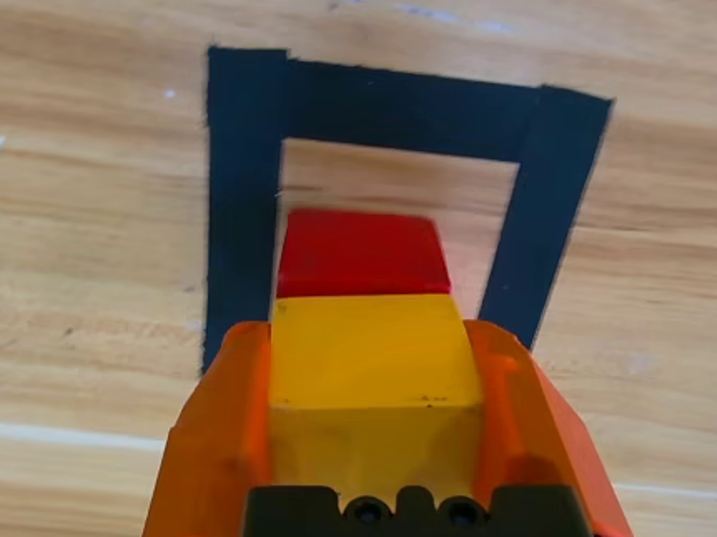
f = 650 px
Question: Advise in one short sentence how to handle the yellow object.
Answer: Keep a steady grip on its two opposite sides and avoid bumping the red block.

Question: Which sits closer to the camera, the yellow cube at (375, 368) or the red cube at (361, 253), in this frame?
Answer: the yellow cube

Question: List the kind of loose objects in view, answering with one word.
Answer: Blocks

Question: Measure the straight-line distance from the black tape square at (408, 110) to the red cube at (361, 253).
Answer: 4.0 centimetres

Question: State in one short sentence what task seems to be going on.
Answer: The gripper seems to be placing or stacking colored blocks within a black tape outline.

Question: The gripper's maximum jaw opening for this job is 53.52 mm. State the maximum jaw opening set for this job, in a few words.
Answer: 53.52 mm

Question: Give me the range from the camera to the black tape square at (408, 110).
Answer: 17.0 centimetres

